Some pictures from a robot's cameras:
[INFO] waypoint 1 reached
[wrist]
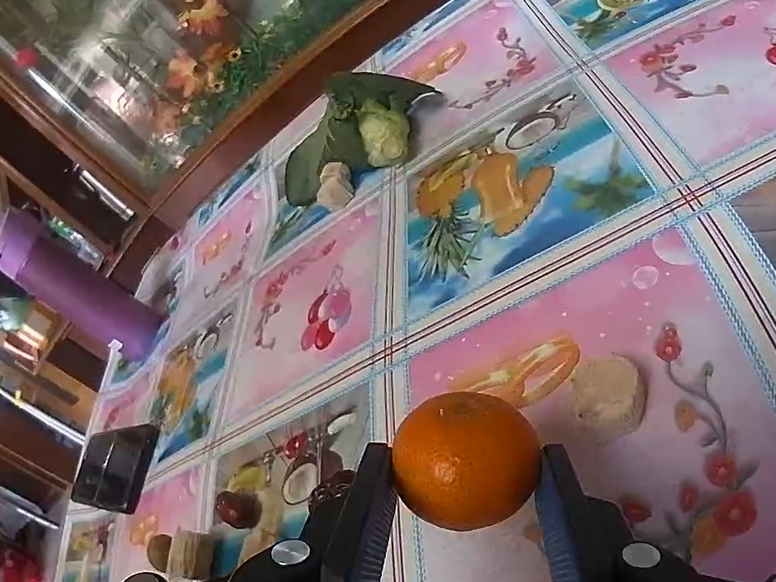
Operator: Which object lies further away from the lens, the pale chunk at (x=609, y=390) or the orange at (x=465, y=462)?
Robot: The pale chunk
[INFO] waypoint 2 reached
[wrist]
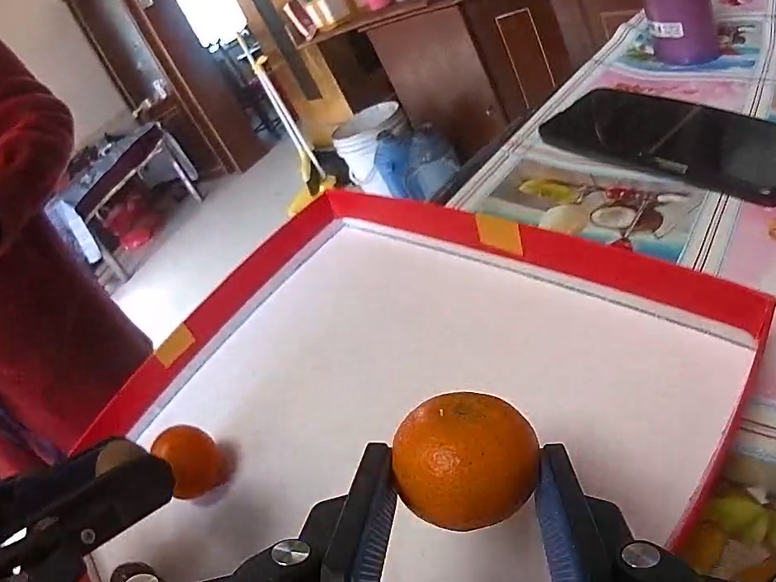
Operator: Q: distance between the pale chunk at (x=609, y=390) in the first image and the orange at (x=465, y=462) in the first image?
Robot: 7.1 cm
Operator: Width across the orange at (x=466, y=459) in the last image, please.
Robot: 3.4 cm
